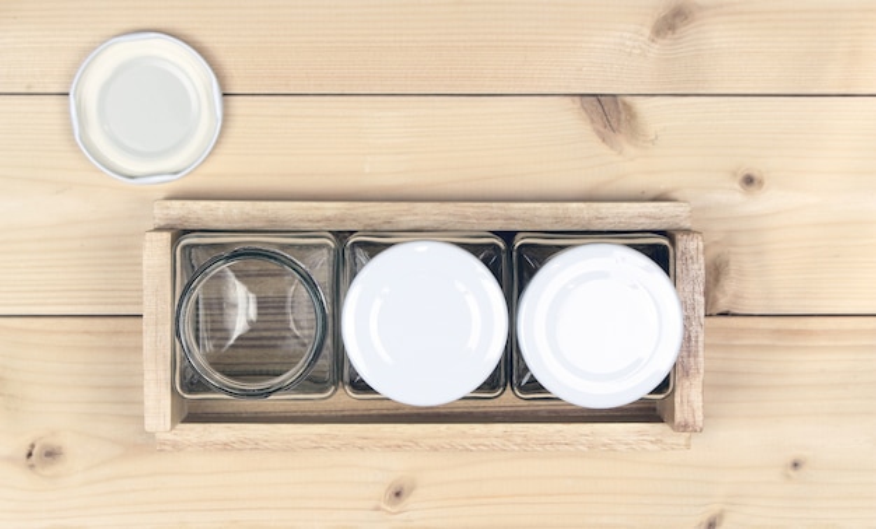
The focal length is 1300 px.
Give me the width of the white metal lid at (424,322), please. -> About 0.068 m, judging by the image.
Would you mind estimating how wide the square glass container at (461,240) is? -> Just about 0.072 m.
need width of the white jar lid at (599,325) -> My estimate is 0.068 m.
